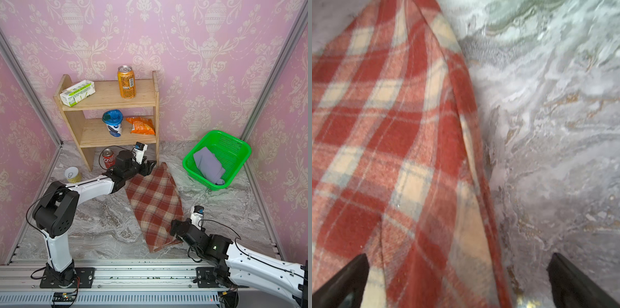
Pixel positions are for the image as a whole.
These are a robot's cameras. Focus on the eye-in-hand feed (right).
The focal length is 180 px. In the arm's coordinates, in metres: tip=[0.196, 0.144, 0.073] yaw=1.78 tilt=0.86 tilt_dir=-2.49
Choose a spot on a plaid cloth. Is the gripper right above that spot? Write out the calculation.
Plaid cloth: pixel (391, 154)
Going straight down, the gripper lands at: (492, 247)
Error right in the picture ≈ -0.091 m
Error up in the picture ≈ 0.080 m
Picture right, in the arm's axes = (cos(yaw), sin(yaw)) = (cos(1.78), sin(1.78)) = (-0.208, 0.978)
Picture up, in the arm's axes = (-sin(yaw), cos(yaw)) = (-0.978, -0.208)
Move = error right × picture right + error up × picture up = -0.091 × (-0.208, 0.978) + 0.080 × (-0.978, -0.208) = (-0.059, -0.106) m
New position = tip + move = (0.196, 0.144) + (-0.059, -0.106) = (0.137, 0.038) m
Length of the move = √((-0.059)² + (-0.106)²) = 0.121 m
Lined up (within 0.02 m)? 0.121 ≥ 0.02, so no
